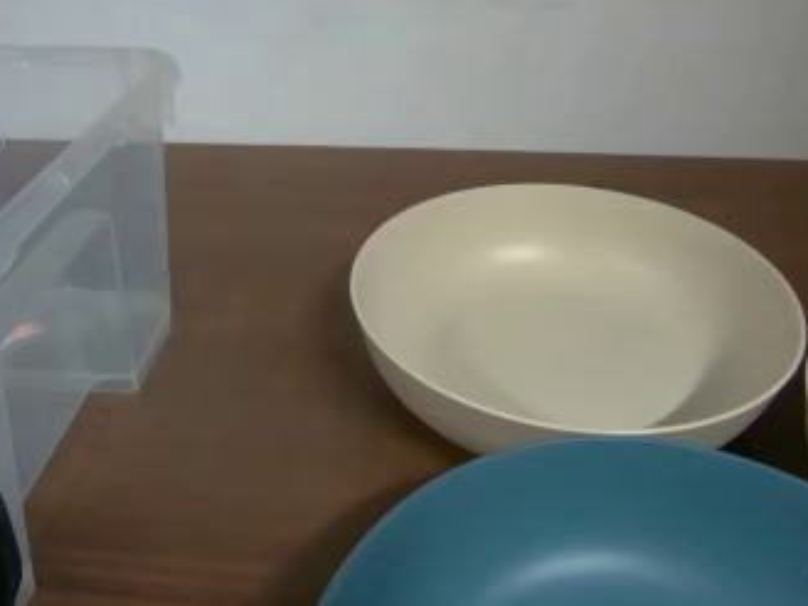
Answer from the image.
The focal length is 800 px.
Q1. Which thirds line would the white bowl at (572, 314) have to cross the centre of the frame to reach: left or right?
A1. left

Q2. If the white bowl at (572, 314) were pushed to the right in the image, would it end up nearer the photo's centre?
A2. no

